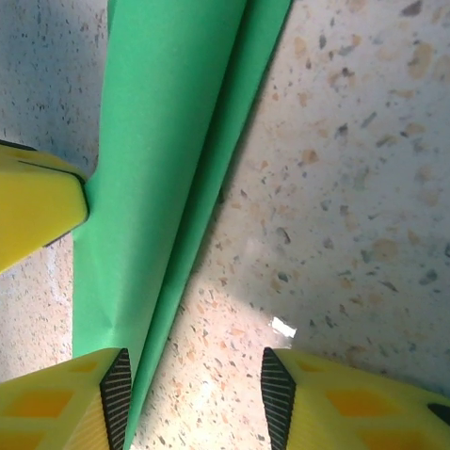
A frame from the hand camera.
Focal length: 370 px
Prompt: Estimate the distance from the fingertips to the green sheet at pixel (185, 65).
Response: 72 mm

